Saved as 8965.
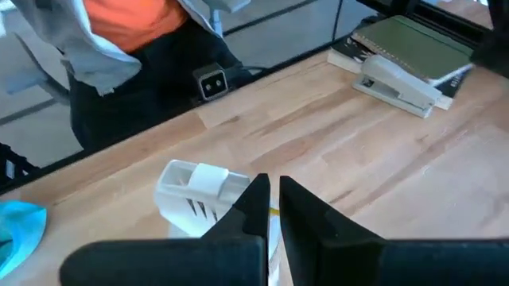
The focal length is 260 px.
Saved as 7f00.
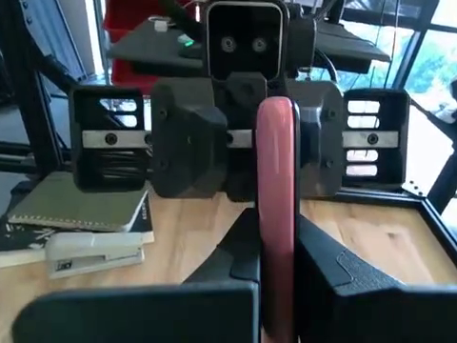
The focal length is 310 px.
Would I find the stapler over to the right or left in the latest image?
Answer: Left
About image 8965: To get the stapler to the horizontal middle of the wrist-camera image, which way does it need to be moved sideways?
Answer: Left
